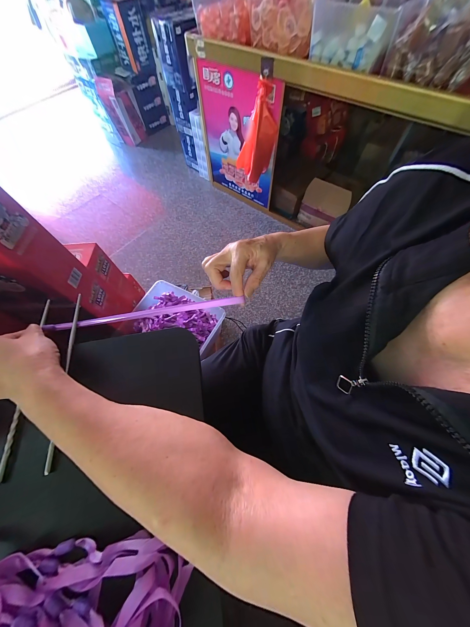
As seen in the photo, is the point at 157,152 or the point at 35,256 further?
the point at 157,152

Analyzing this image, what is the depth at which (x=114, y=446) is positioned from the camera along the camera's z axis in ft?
0.56

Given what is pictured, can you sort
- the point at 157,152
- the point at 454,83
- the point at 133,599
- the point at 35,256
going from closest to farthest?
the point at 133,599 < the point at 35,256 < the point at 454,83 < the point at 157,152

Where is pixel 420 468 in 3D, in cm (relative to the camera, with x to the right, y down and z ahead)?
(14.4, 12.0, 15.5)

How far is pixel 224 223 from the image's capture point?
1481mm

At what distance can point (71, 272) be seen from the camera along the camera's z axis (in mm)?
482

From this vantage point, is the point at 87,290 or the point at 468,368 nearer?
the point at 468,368

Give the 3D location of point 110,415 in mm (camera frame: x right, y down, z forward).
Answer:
(-117, 96, 189)

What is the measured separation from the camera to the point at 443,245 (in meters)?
0.15

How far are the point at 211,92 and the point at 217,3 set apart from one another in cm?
28.6

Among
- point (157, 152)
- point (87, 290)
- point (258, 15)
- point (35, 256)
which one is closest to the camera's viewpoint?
point (35, 256)

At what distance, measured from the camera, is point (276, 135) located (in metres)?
1.08

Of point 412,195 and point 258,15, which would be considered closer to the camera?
point 412,195

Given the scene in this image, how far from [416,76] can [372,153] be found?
89.0 cm

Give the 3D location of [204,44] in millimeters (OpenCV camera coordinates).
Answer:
(-155, -1364, 1017)

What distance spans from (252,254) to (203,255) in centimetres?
112.7

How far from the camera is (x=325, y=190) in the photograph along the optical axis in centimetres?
119.4

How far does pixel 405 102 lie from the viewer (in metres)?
0.77

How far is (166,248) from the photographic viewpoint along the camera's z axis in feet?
4.49

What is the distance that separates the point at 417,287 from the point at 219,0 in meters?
1.60

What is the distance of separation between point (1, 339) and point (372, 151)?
7.130ft

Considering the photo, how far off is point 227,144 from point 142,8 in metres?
1.47

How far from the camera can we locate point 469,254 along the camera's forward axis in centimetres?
13.3
